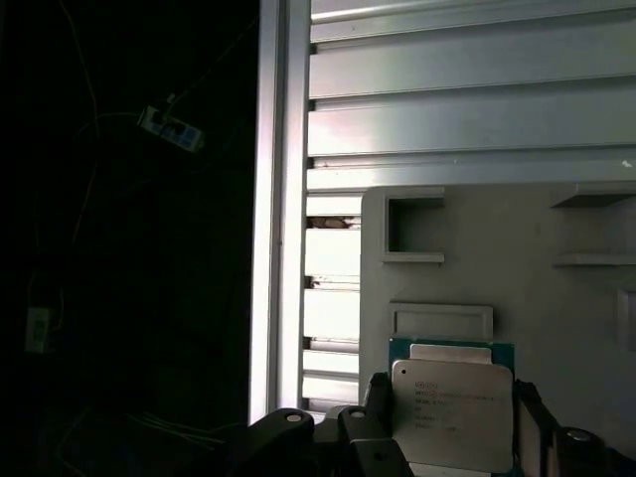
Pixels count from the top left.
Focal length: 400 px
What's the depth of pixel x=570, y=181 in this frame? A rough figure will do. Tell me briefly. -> The camera depth at pixel x=570, y=181 is 23 cm.
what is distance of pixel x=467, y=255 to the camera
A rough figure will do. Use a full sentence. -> Relative to the camera, pixel x=467, y=255 sits at a depth of 23 cm.
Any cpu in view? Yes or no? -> yes
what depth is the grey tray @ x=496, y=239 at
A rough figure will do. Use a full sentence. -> From the look of it, the grey tray @ x=496, y=239 is 23 cm from the camera.
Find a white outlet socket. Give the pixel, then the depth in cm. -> I don't see any white outlet socket in this image.
